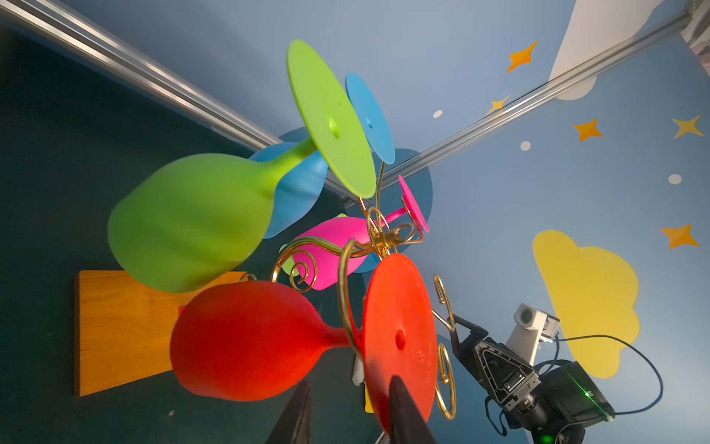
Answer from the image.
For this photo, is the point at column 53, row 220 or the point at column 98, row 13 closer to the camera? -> The point at column 53, row 220
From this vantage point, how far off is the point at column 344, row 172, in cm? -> 10.9 cm
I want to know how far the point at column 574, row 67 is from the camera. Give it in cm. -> 63.7 cm
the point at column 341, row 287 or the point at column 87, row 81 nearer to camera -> The point at column 341, row 287
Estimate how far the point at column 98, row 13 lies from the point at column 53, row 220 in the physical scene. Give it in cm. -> 24.7 cm
